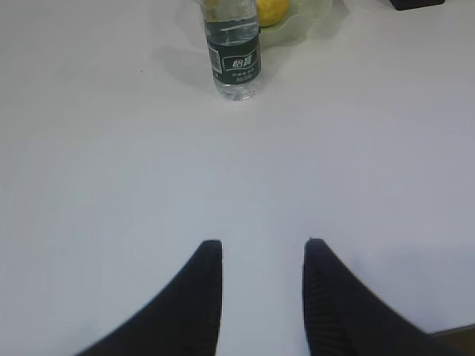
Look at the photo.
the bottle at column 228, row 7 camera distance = 38.8 cm
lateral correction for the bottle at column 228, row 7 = Left 3.0 cm
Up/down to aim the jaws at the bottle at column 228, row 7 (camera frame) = Up
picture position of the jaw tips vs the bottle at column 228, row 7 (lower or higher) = Lower
